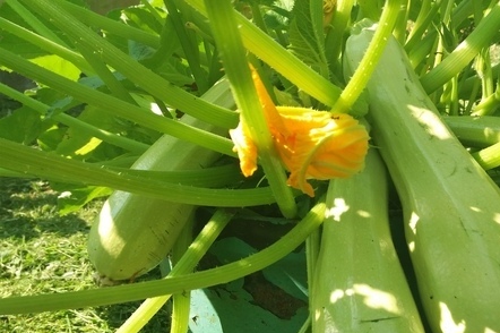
A grasp on the yellow squash blossom at pixel 305,142 requires a jaw opening of about 59 millimetres.
In real life, the yellow squash blossom at pixel 305,142 is about 101 millimetres long.
The z-distance from the camera to the yellow squash blossom at pixel 305,142 is 920 millimetres.
